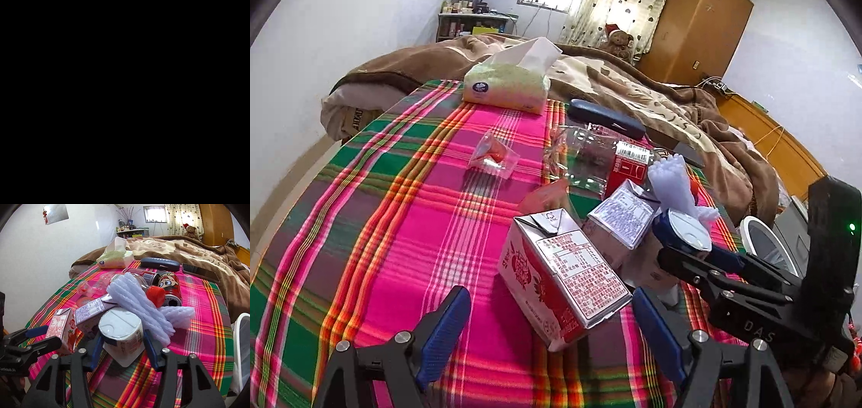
The phone at pixel (200, 272) has a depth from the camera of 9.5 inches.
The white yogurt cup at pixel (122, 329) lies at roughly 3.9 inches from the camera.
The camera depth at the surface at (73, 358) is 2.5 inches.
